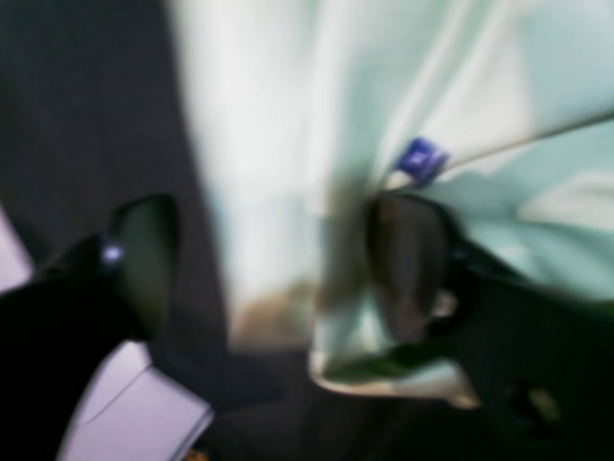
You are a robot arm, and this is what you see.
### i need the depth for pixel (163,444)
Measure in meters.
It's roughly 0.341 m from the lens.

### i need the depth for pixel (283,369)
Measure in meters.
It's roughly 0.263 m from the lens.

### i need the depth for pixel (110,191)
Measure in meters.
It's roughly 0.243 m from the lens.

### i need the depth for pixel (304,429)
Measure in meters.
It's roughly 0.302 m from the lens.

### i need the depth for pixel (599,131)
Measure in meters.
It's roughly 0.106 m from the lens.

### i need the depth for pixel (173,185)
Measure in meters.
It's roughly 0.206 m from the lens.

